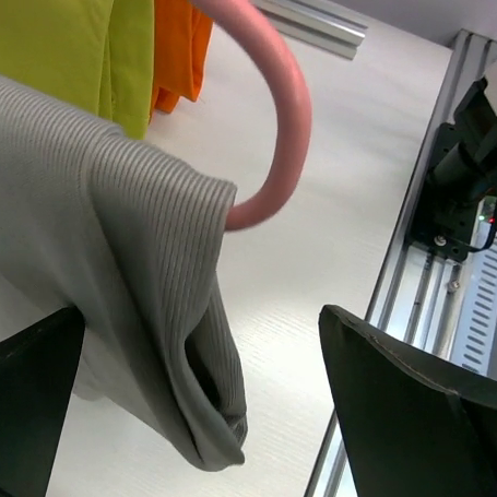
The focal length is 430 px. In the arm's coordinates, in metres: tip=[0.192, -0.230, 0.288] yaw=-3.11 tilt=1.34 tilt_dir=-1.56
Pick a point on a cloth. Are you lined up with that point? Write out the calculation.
Cloth: pixel (182, 27)
Going straight down, the gripper lands at: (182, 416)
Error right in the image ≈ -0.008 m
Error up in the image ≈ 0.287 m
Image right, in the arm's axes = (cos(yaw), sin(yaw)) = (cos(-3.11), sin(-3.11)) = (-1.000, -0.032)
Image up, in the arm's axes = (-sin(yaw), cos(yaw)) = (0.032, -1.000)
Move = error right · image right + error up · image up = -0.008 · (-1.000, -0.032) + 0.287 · (0.032, -1.000) = (0.017, -0.287) m
Goal = tip + move = (0.192, -0.230) + (0.017, -0.287) = (0.209, -0.517) m
Length of the move = √(0.017² + (-0.287)²) = 0.288 m
Lined up (within 0.02 m)? 0.288 ≥ 0.02, so no
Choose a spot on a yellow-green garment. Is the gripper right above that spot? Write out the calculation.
Yellow-green garment: pixel (83, 51)
Going straight down, the gripper lands at: (182, 416)
Error right in the image ≈ -0.077 m
Error up in the image ≈ 0.217 m
Image right, in the arm's axes = (cos(yaw), sin(yaw)) = (cos(-3.11), sin(-3.11)) = (-1.000, -0.032)
Image up, in the arm's axes = (-sin(yaw), cos(yaw)) = (0.032, -1.000)
Move = error right · image right + error up · image up = -0.077 · (-1.000, -0.032) + 0.217 · (0.032, -1.000) = (0.084, -0.215) m
Goal = tip + move = (0.192, -0.230) + (0.084, -0.215) = (0.276, -0.445) m
Length of the move = √(0.084² + (-0.215)²) = 0.231 m
Lined up (within 0.02 m)? 0.231 ≥ 0.02, so no
